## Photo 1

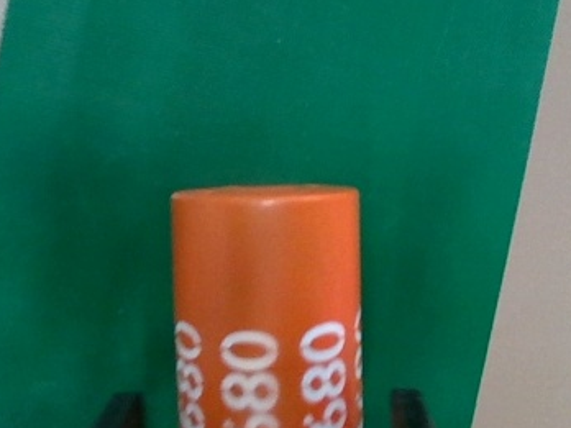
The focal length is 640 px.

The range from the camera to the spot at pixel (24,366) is 16.6 cm.
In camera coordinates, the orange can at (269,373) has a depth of 12.7 cm.
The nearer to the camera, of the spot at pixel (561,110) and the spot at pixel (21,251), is the spot at pixel (21,251).
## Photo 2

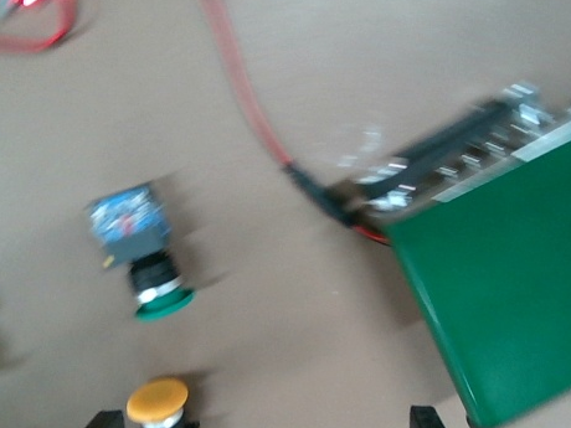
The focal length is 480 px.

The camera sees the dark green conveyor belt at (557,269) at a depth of 26.6 cm.
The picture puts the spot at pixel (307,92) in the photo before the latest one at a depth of 17.3 cm.
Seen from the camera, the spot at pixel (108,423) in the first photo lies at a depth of 14.3 cm.
